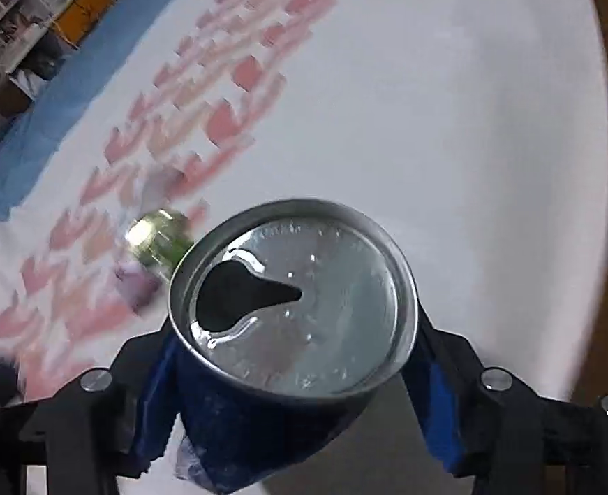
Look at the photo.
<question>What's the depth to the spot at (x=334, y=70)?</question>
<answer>around 298 mm</answer>
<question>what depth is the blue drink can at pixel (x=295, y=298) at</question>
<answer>around 99 mm</answer>
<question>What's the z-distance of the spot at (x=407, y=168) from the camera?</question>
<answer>around 208 mm</answer>
